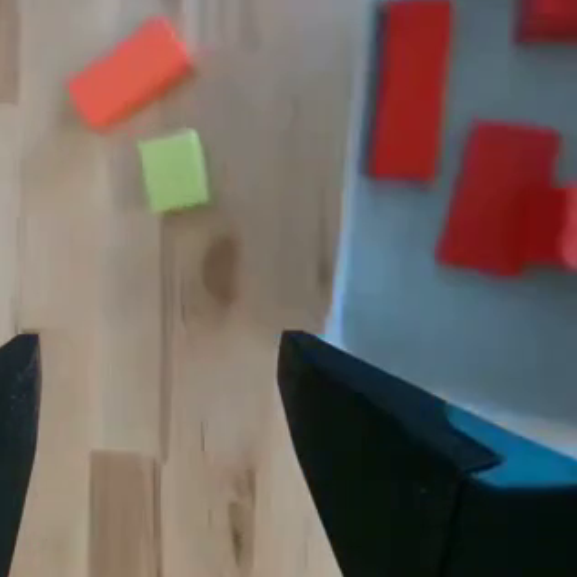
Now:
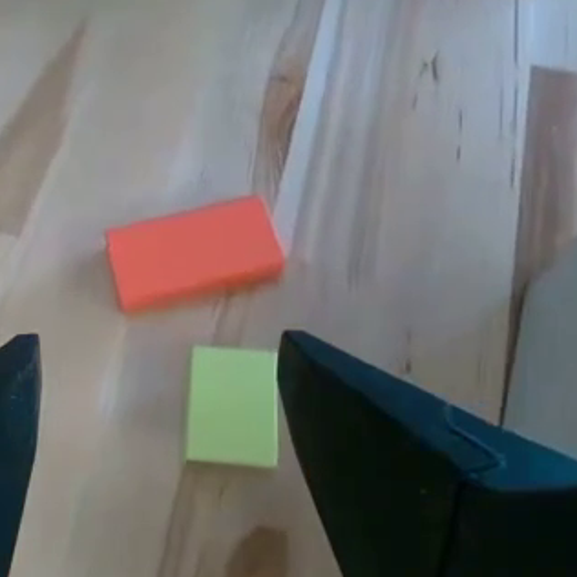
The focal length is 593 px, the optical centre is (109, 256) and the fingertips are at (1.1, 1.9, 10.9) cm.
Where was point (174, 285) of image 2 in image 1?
[123, 104]
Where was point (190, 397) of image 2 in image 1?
[145, 176]
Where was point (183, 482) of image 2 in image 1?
[163, 228]
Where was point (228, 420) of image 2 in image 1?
[174, 183]
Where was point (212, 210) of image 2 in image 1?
[133, 40]
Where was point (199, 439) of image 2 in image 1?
[159, 199]
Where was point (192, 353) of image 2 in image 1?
[140, 149]
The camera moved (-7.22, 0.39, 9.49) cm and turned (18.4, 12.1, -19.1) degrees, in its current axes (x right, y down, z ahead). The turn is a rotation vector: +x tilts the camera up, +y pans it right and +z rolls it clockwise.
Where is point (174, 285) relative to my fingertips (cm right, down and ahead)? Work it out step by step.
Match in image 1: (123, 104)
Lens distortion: small
Corrected for the turn = (123, 104) rotated by (-18.4, -12.1, 19.1) degrees = (16, 286)
Parallax in x = 16 - 174 = -158 px
Pixels from centre = 16 - 109 = -93 px
Depth = (focal length × move right - pixels from centre × move ahead) / parallax = (593 × (-7.22) - (-93) × 9.49) / (-158) = (-4281.46 - (-882.57)) / (-158) = -3398.89 / (-158) = 21.5 cm
Right of the camera = (x - centre x) × depth / focal length = (174 - 109) × 21.5 / 593 = 2.4 cm
Down from the camera = (y - centre y) × depth / focal length = (285 - 256) × 21.5 / 593 = 1.1 cm
From the fingertips = (right, down, depth) - fingertips = (2.4, 1.1, 21.5) - (1.1, 1.9, 10.9) = (1.3, -0.8, 10.6) cm
Would closing now pinch that exact spot? no
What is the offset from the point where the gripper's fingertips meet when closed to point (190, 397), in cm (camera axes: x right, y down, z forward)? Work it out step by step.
Match in image 1: (145, 176)
Lens distortion: small
Corrected for the turn = (145, 176) rotated by (-18.4, -12.1, 19.1) degrees = (13, 361)
Parallax in x = 13 - 190 = -177 px
Pixels from centre = 13 - 109 = -96 px
Depth = (focal length × move right - pixels from centre × move ahead) / parallax = (593 × (-7.22) - (-96) × 9.49) / (-177) = (-4281.46 - (-911.04)) / (-177) = -3370.42 / (-177) = 19.0 cm
Right of the camera = (x - centre x) × depth / focal length = (190 - 109) × 19.0 / 593 = 2.6 cm
Down from the camera = (y - centre y) × depth / focal length = (397 - 256) × 19.0 / 593 = 4.5 cm
From the fingertips = (right, down, depth) - fingertips = (2.6, 4.5, 19.0) - (1.1, 1.9, 10.9) = (1.5, 2.6, 8.1) cm
Would closing now pinch that exact spot? no
